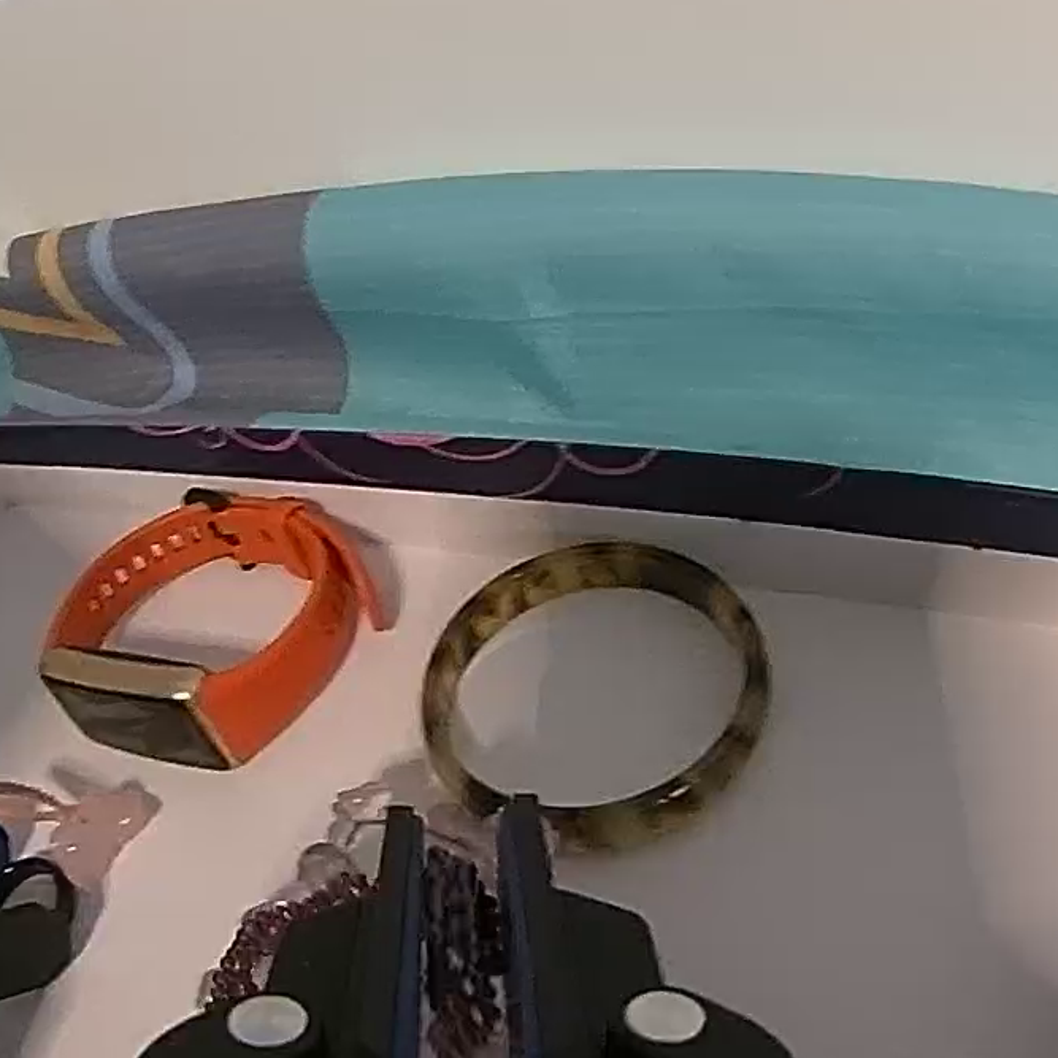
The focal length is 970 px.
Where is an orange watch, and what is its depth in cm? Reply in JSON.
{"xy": [165, 711], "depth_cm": 17.2}
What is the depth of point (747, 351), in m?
0.216
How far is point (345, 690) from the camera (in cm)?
18.8
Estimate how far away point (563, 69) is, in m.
0.207
